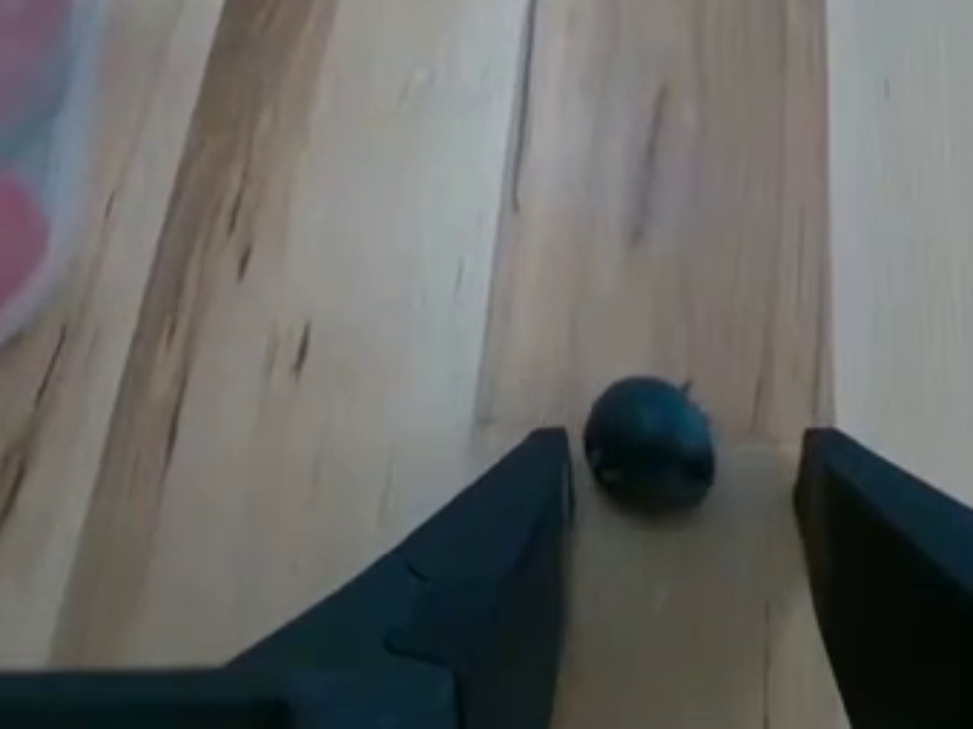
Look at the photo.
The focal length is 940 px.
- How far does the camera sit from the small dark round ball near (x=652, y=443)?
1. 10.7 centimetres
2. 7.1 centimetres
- 1
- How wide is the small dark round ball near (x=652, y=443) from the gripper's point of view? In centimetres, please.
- 1.5 centimetres
